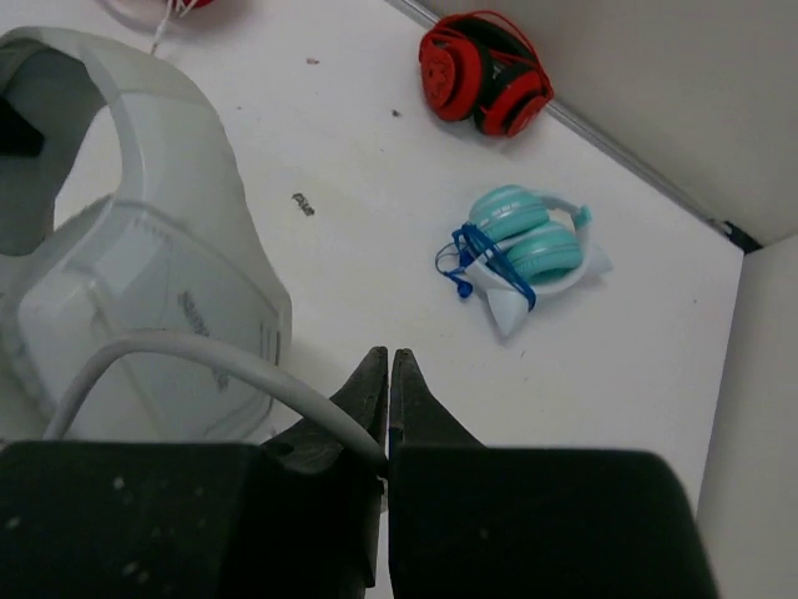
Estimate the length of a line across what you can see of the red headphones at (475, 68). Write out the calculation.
True size ≈ 15.6 cm
Endpoints: (434, 28), (529, 122)
Size in pixels = sqrt((529 - 434)^2 + (122 - 28)^2) = 134 px
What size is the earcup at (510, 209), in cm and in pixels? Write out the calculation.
True size ≈ 7.4 cm
Endpoints: (475, 224), (540, 198)
Size in pixels = sqrt((540 - 475)^2 + (224 - 198)^2) = 70 px
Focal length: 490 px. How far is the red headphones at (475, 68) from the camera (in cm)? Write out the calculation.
Distance = focal length * true size / size in pixels = 490 * 15.6 / 134 = 57.0 cm
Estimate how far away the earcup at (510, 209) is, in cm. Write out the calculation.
Distance = focal length * true size / size in pixels = 490 * 7.4 / 70 = 51.8 cm
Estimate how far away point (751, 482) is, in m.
0.529
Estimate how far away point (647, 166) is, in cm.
70.0
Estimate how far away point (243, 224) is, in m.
0.192
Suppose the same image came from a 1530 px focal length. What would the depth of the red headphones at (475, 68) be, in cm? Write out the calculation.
Distance = focal length * true size / size in pixels = 1530 * 15.6 / 134 = 178.1 cm
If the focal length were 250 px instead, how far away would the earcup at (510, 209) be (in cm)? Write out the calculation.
Distance = focal length * true size / size in pixels = 250 * 7.4 / 70 = 26.4 cm
